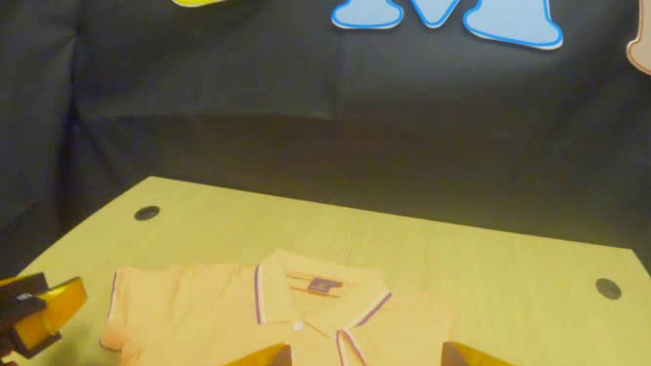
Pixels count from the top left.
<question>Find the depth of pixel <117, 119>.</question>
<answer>653 millimeters</answer>
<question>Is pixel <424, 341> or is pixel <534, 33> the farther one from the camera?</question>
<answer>Pixel <534, 33></answer>
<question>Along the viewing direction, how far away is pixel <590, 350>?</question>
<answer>216 millimeters</answer>
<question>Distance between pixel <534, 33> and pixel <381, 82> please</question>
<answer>268 millimeters</answer>
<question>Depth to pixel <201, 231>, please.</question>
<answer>472 millimeters</answer>
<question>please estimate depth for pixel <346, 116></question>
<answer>503 millimeters</answer>
